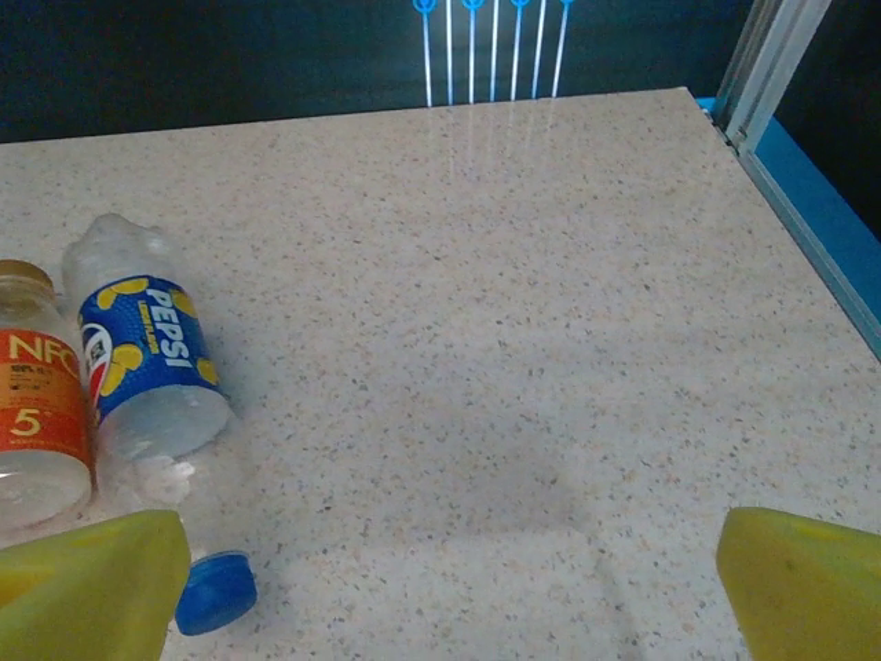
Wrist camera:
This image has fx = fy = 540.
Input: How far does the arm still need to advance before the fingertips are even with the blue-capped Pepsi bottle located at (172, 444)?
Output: 10.9 centimeters
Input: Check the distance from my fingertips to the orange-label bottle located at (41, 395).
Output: 24.6 centimeters
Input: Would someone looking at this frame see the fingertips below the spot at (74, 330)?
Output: yes
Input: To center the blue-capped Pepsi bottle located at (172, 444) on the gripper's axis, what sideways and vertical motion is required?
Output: left 11.3 centimeters / down 6.5 centimeters
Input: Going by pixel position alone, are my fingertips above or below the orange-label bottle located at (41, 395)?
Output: below
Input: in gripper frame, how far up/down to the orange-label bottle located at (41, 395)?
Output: down 6.4 centimeters
